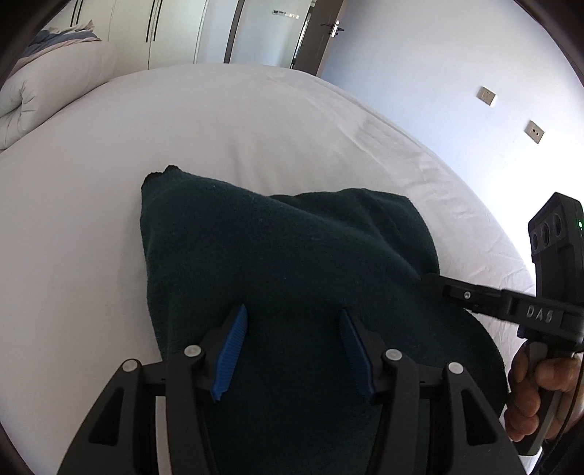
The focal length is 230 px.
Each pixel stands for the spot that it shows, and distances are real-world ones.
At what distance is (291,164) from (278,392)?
0.223m

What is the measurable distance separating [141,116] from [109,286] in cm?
33.1

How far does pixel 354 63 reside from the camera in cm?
117.6

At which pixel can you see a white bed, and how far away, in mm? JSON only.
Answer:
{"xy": [225, 123], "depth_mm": 283}

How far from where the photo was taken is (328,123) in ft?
1.179

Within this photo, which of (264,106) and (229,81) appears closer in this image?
(264,106)

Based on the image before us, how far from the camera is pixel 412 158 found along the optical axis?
352mm

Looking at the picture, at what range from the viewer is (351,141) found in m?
0.328

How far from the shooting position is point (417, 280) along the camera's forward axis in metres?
0.146

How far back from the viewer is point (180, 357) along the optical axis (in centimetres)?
6.8

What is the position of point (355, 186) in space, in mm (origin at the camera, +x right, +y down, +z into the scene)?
(75, -73, 245)

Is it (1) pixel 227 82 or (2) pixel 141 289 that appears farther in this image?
(1) pixel 227 82

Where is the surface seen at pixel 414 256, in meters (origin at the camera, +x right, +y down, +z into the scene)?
(0.100, 0.006, 0.161)

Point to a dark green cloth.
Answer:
(284, 262)

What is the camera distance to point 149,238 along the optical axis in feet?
0.445

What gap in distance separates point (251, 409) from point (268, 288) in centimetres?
6.6

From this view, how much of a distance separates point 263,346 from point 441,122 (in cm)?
136.3

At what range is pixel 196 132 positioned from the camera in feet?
0.831
